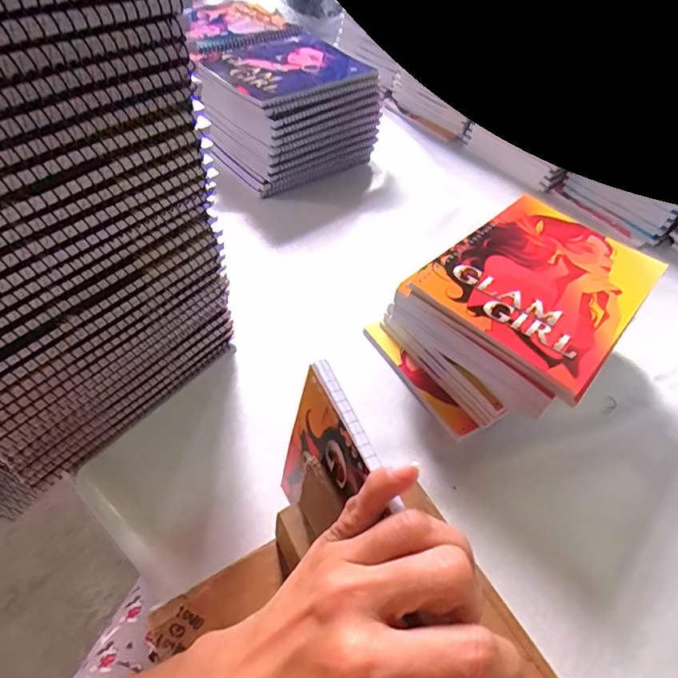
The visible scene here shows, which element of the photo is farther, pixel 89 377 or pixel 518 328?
pixel 518 328

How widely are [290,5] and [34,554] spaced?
125.9cm

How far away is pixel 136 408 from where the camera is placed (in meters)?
0.375

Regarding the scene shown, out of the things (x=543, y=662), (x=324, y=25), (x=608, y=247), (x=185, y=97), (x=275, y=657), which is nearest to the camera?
(x=275, y=657)

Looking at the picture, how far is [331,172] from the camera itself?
64.4cm

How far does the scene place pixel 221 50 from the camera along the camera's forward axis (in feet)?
1.937

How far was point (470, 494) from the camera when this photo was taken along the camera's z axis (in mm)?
374

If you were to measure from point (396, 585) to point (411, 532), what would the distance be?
0.019 meters

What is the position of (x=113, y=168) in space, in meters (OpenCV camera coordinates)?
(-0.118, -0.089, 0.242)

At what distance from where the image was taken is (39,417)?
0.291 metres

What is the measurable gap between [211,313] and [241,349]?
2.42 inches

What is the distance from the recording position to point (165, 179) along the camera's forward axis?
27.5cm

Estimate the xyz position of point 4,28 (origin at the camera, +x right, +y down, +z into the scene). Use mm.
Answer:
(-122, -114, 169)

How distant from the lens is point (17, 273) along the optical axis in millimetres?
230

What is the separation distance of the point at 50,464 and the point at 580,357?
0.387m

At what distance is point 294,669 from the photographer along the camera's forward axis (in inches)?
6.60

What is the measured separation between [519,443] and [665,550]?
0.131m

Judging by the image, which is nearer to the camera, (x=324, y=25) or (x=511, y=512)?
(x=511, y=512)

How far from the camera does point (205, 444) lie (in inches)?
14.89

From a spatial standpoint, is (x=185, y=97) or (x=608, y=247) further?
(x=608, y=247)

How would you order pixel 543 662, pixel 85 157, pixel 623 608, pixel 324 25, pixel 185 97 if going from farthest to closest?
1. pixel 324 25
2. pixel 623 608
3. pixel 543 662
4. pixel 185 97
5. pixel 85 157

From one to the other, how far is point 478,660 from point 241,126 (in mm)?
640

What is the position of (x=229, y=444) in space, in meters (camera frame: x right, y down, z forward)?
(-0.090, 0.086, 0.380)
